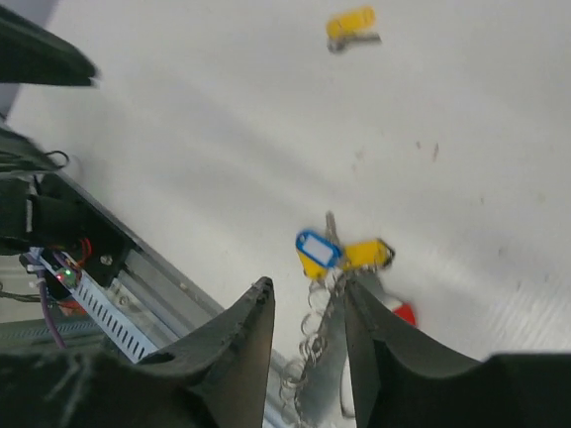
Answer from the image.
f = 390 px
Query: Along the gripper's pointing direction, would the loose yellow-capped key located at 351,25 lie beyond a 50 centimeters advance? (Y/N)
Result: N.
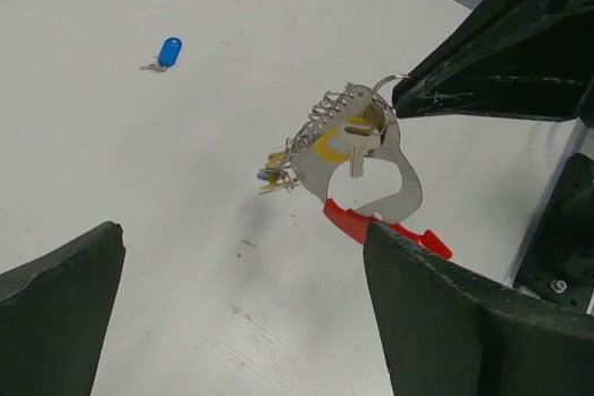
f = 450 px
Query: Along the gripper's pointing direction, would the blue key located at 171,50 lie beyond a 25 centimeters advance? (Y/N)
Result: Y.
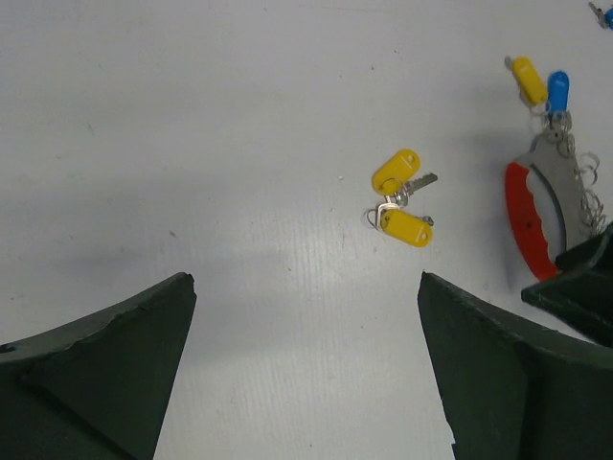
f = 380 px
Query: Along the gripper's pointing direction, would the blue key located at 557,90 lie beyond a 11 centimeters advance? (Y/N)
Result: Y.
